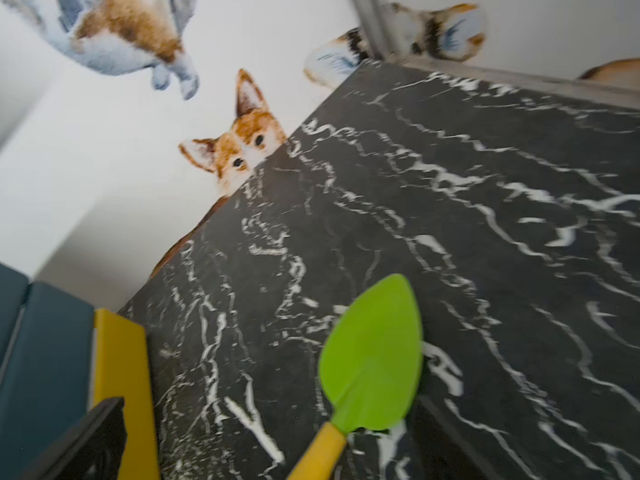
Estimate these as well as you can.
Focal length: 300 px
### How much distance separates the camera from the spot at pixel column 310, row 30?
I'd estimate 439 mm.

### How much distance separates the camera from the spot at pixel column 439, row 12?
I'd estimate 400 mm.

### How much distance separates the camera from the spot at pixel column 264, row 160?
I'd estimate 493 mm.

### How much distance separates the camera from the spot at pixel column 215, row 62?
I'd estimate 397 mm.

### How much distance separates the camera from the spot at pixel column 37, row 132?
I'd estimate 330 mm.

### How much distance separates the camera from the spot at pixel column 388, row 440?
I'd estimate 207 mm.

